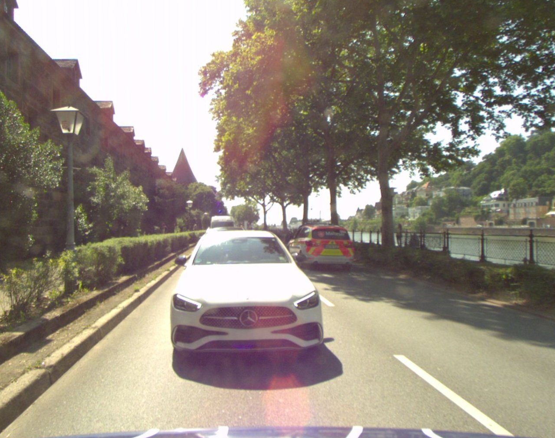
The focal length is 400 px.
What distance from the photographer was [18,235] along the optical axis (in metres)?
10.6

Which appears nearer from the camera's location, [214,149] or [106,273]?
[106,273]

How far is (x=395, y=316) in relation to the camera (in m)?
7.62

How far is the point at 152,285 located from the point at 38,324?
4.80 meters

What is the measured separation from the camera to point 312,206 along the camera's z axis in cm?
4615

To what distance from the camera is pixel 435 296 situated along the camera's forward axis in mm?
10299

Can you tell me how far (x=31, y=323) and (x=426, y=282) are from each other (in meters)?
10.4

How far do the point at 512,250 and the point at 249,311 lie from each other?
13893mm

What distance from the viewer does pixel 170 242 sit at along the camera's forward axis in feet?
56.0

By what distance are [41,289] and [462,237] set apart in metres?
17.1

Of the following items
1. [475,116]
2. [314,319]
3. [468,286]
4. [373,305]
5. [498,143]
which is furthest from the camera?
[475,116]

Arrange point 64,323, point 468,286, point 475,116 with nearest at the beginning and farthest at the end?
point 64,323, point 468,286, point 475,116

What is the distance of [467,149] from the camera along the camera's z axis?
2813cm

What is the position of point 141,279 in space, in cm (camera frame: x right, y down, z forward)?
(-362, 159, 993)

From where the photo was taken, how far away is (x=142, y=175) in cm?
3783

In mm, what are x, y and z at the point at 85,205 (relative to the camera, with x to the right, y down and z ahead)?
(-9829, -682, 18981)

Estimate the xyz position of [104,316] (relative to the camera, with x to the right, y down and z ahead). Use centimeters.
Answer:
(-295, 165, 630)

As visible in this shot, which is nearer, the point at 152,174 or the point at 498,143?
the point at 498,143

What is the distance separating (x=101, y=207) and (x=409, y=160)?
2476cm

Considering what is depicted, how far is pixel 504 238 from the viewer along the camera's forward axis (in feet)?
51.2

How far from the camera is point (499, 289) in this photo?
9260mm

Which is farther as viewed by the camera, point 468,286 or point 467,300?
point 468,286

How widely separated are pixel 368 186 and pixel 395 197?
24228 millimetres
